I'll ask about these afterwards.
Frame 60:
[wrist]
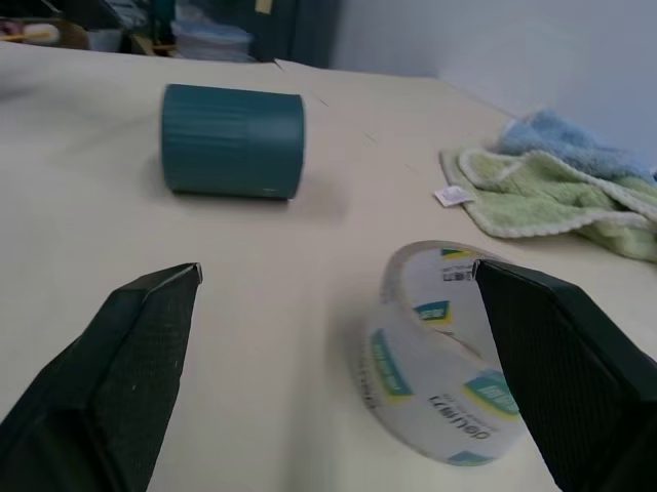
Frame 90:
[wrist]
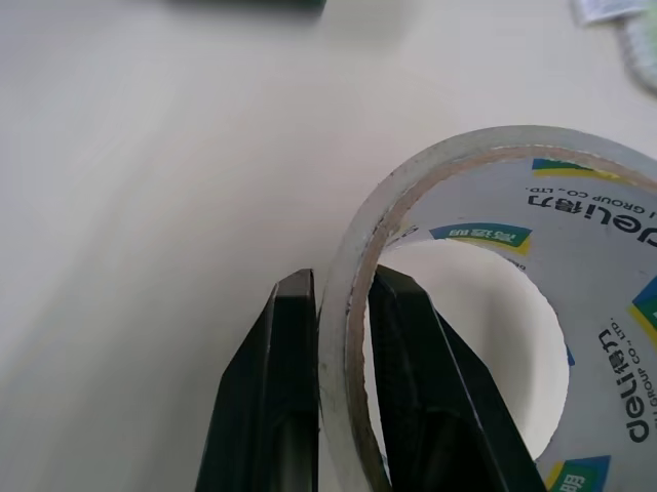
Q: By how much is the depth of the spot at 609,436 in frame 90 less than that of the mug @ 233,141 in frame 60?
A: 0.169 m
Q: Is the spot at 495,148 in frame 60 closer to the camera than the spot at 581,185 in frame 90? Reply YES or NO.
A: NO
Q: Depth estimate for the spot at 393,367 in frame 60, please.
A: 0.168 m
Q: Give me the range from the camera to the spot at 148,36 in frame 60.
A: 1.027 m
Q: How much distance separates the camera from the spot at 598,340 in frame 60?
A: 0.062 m
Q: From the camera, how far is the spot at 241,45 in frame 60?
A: 1.016 m
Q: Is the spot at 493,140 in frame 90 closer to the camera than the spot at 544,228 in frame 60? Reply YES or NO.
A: YES
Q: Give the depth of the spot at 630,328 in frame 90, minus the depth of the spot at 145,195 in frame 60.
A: -0.205 m
